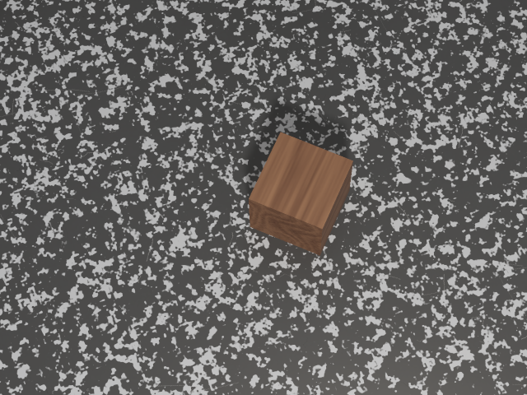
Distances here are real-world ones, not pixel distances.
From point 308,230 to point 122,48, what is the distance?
0.596 ft

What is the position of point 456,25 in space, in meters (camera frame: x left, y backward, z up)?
(-0.123, -0.901, 0.109)

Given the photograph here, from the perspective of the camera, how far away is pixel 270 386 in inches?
32.12

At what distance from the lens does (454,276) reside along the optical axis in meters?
0.839

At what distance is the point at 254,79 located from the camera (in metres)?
0.888

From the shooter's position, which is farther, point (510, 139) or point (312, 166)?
point (510, 139)

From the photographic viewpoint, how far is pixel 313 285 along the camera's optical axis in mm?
838

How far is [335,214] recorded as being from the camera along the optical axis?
83.8 centimetres

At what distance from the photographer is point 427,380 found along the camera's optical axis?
81.6 centimetres

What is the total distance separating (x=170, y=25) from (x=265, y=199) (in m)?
0.157

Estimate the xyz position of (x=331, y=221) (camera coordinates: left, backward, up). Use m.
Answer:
(-0.040, -0.832, -0.014)

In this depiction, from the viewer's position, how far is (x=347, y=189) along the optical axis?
850mm

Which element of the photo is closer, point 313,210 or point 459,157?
point 313,210

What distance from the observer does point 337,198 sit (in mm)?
815

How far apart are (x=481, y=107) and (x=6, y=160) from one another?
0.294 metres

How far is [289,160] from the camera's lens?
0.818m

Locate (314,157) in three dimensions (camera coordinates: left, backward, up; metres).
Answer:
(-0.030, -0.819, 0.023)

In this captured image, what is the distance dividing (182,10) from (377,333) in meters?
0.245

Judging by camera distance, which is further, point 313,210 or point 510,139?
point 510,139

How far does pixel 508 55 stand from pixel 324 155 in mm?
155

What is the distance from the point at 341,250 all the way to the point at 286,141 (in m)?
0.076
